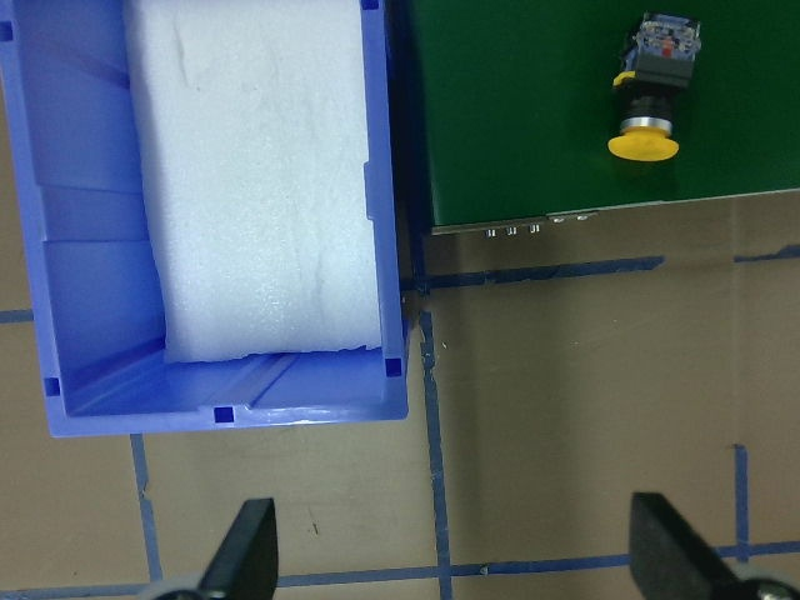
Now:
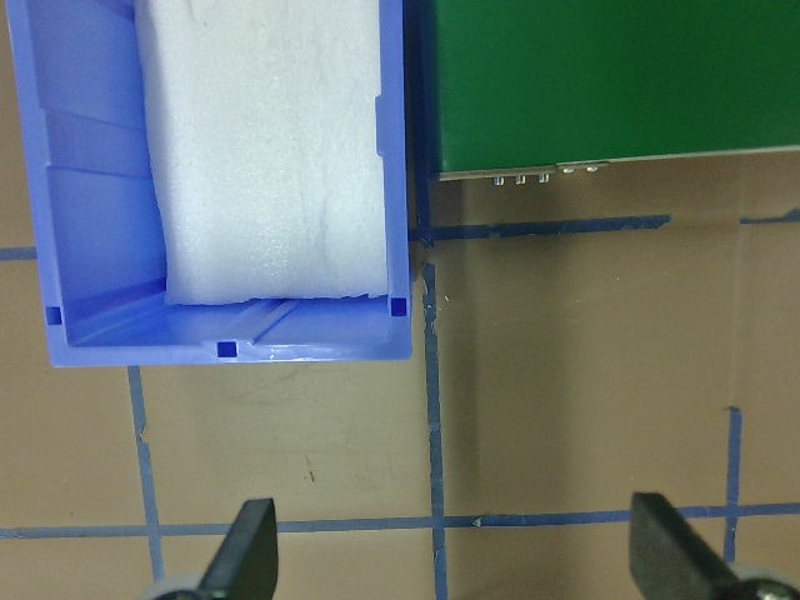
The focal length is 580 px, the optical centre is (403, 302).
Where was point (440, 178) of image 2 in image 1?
[432, 232]
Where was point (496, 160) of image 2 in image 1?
[486, 214]
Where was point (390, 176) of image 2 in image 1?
[381, 239]
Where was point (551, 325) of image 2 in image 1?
[550, 369]
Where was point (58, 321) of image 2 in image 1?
[56, 392]
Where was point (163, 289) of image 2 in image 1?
[162, 347]
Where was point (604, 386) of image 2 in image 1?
[606, 429]
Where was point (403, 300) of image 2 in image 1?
[398, 360]
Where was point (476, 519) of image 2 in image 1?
[483, 567]
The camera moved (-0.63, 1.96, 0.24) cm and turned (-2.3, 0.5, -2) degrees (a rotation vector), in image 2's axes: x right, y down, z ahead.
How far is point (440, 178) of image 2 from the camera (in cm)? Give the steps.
Same point in image 1: (432, 232)
Lens distortion: small
Corrected for the turn = (432, 232) rotated by (2.3, -0.5, 2) degrees = (430, 209)
Parallax in y = 209 - 178 = 31 px
Pixels from centre = 209 - 302 = -93 px
Depth = (focal length * move down - pixels from centre * move ahead) / parallax = (580 * 1.96 - (-93) * 0.24) / 31 = (1136.8 - (-22.32)) / 31 = 1159.12 / 31 = 37.4 cm
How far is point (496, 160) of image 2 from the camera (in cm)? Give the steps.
Same point in image 1: (486, 214)
Lens distortion: small
Corrected for the turn = (486, 214) rotated by (2.3, -0.5, 2) degrees = (485, 193)
Parallax in y = 193 - 160 = 33 px
Pixels from centre = 193 - 302 = -109 px
Depth = (focal length * move down - pixels from centre * move ahead) / parallax = (580 * 1.96 - (-109) * 0.24) / 33 = (1136.8 - (-26.16)) / 33 = 1162.96 / 33 = 35.2 cm
